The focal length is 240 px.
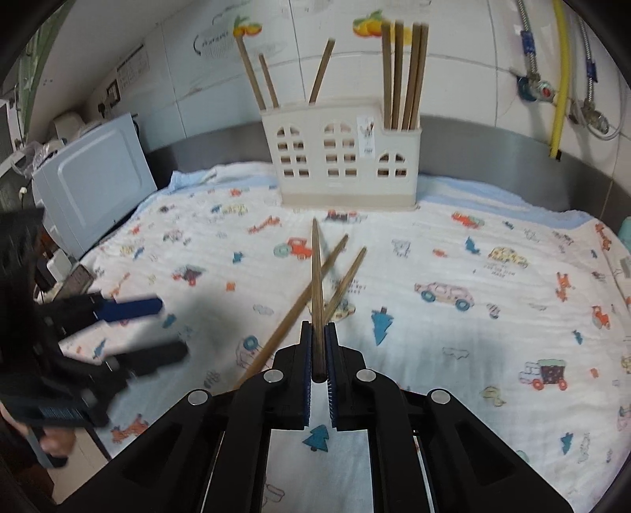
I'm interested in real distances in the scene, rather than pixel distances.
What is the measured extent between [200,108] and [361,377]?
1.950 feet

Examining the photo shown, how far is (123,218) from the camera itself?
1.496 feet

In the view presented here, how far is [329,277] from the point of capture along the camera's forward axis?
0.23m

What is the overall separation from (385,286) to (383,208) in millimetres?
136

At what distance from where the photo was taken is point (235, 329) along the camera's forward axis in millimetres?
198

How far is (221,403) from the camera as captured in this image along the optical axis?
0.228ft

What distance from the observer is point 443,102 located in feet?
0.92

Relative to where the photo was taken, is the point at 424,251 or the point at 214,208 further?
the point at 214,208

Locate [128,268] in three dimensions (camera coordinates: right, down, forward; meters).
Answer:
(-0.289, -0.001, 0.295)

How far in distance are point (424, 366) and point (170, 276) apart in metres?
0.29

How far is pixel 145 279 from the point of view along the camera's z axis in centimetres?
26.8

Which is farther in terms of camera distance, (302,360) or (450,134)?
(450,134)

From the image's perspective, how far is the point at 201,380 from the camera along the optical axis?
16.4cm

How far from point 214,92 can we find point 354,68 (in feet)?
0.97

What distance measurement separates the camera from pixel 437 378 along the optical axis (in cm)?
14.2

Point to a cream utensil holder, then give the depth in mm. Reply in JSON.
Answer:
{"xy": [347, 158], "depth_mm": 267}

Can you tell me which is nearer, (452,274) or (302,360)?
(302,360)

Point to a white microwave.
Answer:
(95, 178)

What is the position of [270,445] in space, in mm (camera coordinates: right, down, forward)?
(-28, 114, 124)

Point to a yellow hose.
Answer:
(564,79)
